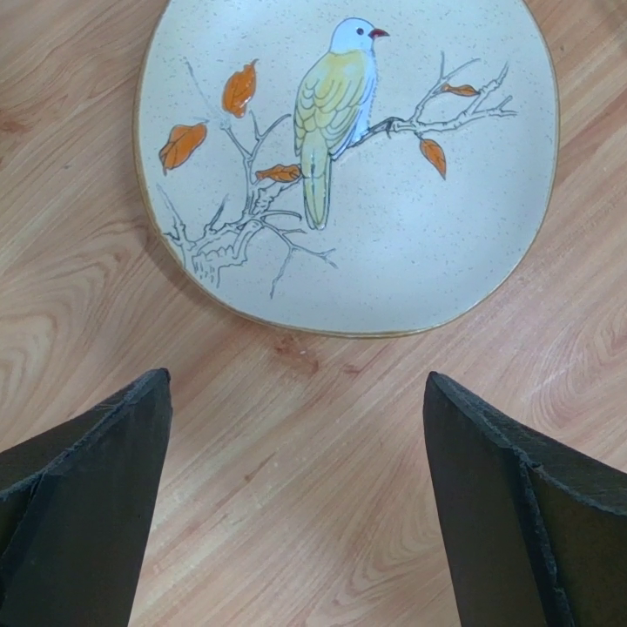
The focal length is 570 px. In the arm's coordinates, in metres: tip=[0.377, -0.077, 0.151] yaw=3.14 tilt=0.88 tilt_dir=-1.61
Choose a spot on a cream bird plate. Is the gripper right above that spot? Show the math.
Cream bird plate: at (348, 120)
Spot straight below the gripper: (287, 358)
Gap right in the picture ≈ 0.028 m
Gap up in the picture ≈ 0.118 m
Picture right, in the arm's axes = (cos(yaw), sin(yaw)) = (cos(3.14), sin(3.14)) = (-1.000, 0.002)
Picture up, in the arm's axes = (-sin(yaw), cos(yaw)) = (-0.002, -1.000)
Move = gap right * picture right + gap up * picture up = 0.028 * (-1.000, 0.002) + 0.118 * (-0.002, -1.000) = (-0.028, -0.118) m
Goal = tip + move = (0.377, -0.077) + (-0.028, -0.118) = (0.349, -0.195) m
Length of the move = sqrt((-0.028)^2 + (-0.118)^2) = 0.121 m
Lined up (within 0.02 m)? 0.121 >= 0.02, so no
